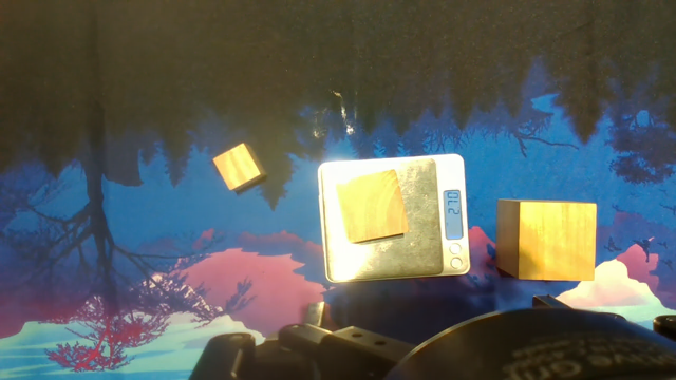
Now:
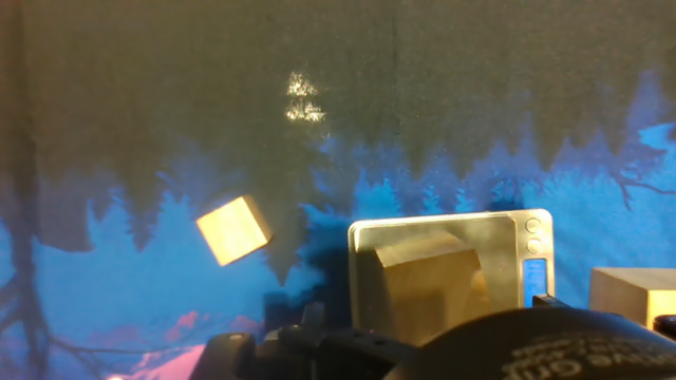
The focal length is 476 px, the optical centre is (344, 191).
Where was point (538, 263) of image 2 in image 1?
[454, 193]
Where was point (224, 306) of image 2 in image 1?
[232, 225]
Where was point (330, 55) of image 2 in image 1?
[306, 47]
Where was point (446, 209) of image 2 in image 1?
[389, 156]
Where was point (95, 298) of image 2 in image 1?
[144, 218]
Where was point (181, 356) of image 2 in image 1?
[203, 260]
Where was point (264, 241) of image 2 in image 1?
[260, 176]
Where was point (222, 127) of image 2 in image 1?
[231, 98]
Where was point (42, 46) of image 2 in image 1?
[110, 44]
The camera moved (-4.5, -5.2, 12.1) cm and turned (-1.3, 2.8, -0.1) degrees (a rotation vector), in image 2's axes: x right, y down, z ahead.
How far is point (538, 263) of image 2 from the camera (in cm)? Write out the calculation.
In image 1: (454, 193)
Lens distortion: small
With the camera's turn undone = (454, 193) rotated by (1.3, -2.8, 0.1) degrees = (430, 182)
Disparity in x = 430 - 538 = -108 px
Pixels from centre = 430 - 344 = 86 px
Depth = (focal length * move right - pixels from centre * move ahead) / disparity = (476 * (-4.5) - 86 * 12.1) / (-108) = (-2142 - 1040.6) / (-108) = -3182.6 / (-108) = 29.5 cm
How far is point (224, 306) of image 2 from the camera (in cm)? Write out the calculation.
In image 1: (232, 225)
Lens distortion: small
With the camera's turn undone = (232, 225) rotated by (1.3, -2.8, 0.1) degrees = (207, 214)
Disparity in y = 214 - 306 = -92 px
Pixels from centre = 214 - 191 = 23 px
Depth = (focal length * move down - pixels from centre * move ahead) / disparity = (476 * (-5.2) - 23 * 12.1) / (-92) = (-2475.2 - 278.3) / (-92) = -2753.5 / (-92) = 29.9 cm
